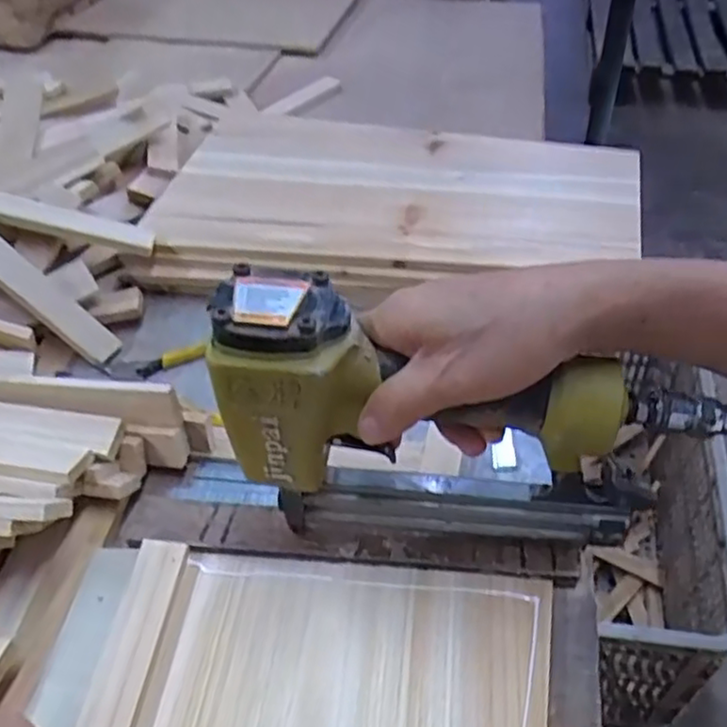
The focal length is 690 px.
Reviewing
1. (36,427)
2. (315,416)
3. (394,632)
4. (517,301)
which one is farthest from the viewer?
(36,427)

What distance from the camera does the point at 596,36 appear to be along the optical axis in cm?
249.6

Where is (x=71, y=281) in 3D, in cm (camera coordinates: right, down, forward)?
(-23.0, -6.0, 59.1)

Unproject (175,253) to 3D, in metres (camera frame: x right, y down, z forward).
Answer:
(-0.155, -0.087, 0.620)

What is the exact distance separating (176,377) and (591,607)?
0.357 m

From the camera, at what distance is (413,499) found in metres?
0.388

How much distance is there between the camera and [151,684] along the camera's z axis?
14.44 inches

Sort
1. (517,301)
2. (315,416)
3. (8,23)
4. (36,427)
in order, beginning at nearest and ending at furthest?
(517,301), (315,416), (36,427), (8,23)

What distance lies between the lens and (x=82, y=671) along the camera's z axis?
369mm

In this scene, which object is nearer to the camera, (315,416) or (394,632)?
(315,416)

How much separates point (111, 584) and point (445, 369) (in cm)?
25.1

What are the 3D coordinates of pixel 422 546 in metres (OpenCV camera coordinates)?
(0.037, 0.114, 0.406)

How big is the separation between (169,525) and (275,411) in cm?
16.0

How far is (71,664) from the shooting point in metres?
0.373

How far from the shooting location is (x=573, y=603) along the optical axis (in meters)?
0.389

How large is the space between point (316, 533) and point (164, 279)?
298 millimetres

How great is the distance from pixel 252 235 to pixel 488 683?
41.5 cm

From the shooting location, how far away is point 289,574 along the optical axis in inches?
16.11

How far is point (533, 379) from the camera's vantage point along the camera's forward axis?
29.6 cm

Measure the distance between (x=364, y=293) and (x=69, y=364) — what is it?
0.242 metres

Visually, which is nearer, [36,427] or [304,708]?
[304,708]

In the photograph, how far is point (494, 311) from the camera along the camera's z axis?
292mm

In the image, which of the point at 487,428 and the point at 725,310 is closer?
the point at 725,310
